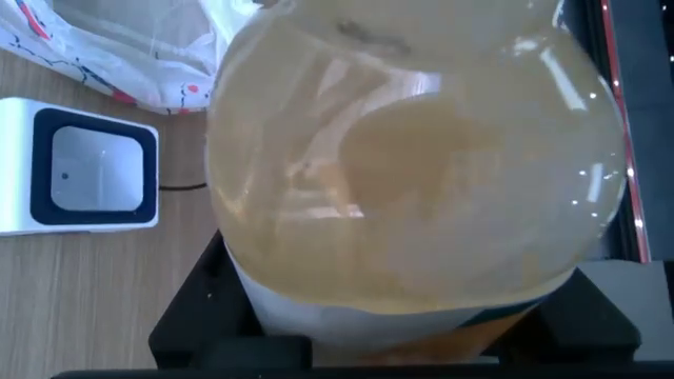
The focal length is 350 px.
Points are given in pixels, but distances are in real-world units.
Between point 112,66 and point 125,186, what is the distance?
0.111 metres

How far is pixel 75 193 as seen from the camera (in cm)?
25.6

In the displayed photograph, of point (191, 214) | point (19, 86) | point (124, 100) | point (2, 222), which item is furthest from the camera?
point (191, 214)

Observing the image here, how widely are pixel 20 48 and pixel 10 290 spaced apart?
0.186 metres

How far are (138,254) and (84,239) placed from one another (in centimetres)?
5.7

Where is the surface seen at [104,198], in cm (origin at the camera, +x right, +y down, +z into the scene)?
(-18.7, 0.9, 27.3)

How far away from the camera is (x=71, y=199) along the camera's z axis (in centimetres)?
25.2

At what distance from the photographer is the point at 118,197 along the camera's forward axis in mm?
283

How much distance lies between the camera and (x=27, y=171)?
0.231 meters

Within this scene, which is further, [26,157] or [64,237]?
[64,237]

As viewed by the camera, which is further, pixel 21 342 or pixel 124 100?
pixel 124 100

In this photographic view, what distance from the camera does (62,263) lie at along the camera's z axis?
0.968ft

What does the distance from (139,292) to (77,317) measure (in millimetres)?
60

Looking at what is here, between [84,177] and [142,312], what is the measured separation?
0.168 meters

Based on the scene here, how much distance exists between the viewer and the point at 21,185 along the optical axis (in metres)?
0.228

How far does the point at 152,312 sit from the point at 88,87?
23.7 centimetres

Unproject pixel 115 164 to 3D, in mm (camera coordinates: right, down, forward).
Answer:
(-185, -19, 283)

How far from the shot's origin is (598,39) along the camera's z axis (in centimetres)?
198.2

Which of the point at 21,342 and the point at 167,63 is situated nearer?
the point at 21,342

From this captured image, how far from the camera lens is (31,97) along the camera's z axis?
285 mm

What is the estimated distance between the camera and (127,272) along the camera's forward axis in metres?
0.348

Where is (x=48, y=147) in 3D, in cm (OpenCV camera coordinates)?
(-20.7, -2.8, 24.3)

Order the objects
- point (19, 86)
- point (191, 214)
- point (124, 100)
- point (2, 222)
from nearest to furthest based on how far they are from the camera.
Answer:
point (2, 222), point (19, 86), point (124, 100), point (191, 214)
